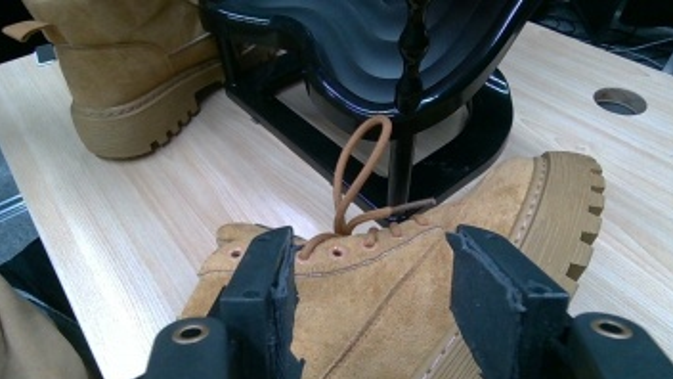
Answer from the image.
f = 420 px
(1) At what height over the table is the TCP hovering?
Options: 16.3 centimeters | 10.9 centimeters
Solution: 16.3 centimeters
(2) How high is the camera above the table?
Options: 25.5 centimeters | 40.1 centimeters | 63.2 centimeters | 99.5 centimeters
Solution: 25.5 centimeters
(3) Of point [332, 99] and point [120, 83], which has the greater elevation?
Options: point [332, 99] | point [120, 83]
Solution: point [332, 99]
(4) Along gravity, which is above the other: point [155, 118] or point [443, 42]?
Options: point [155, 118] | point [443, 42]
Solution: point [443, 42]
